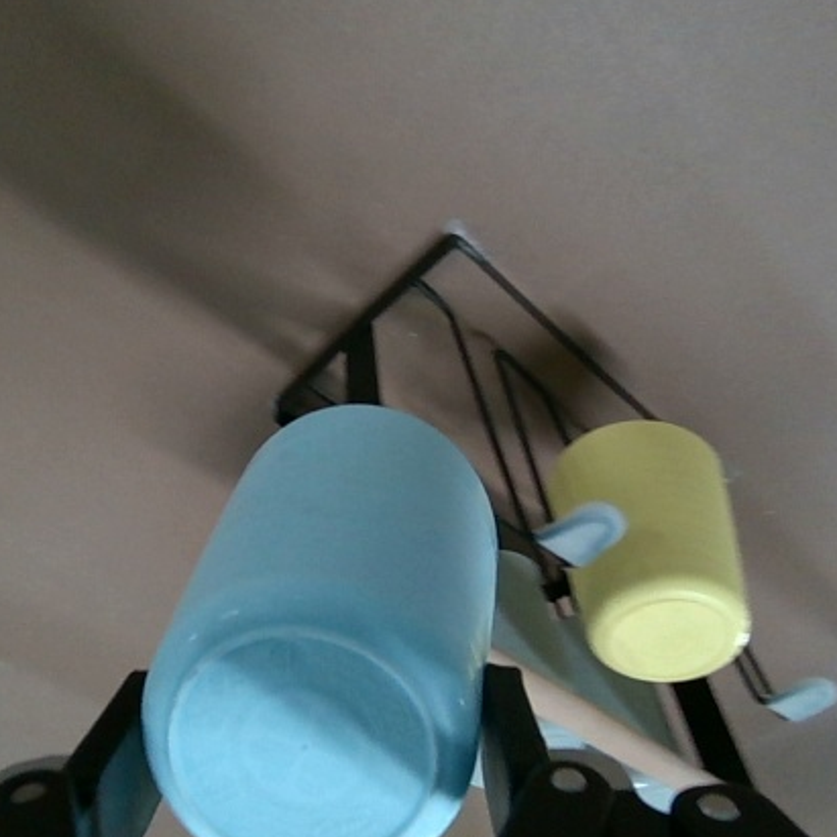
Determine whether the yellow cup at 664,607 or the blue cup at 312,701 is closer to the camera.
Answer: the blue cup
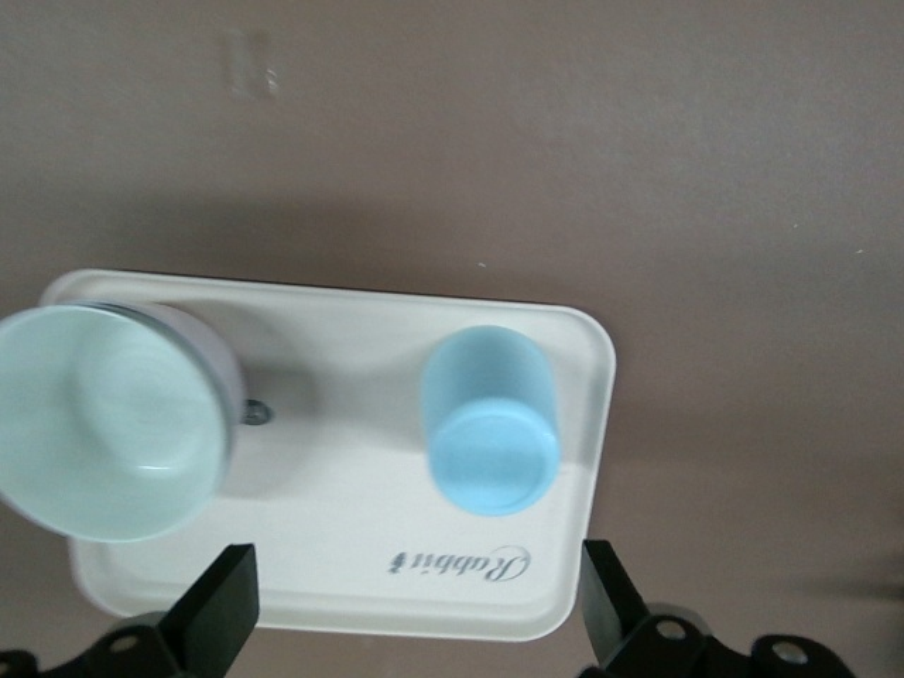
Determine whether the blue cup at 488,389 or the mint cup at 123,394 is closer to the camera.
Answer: the blue cup
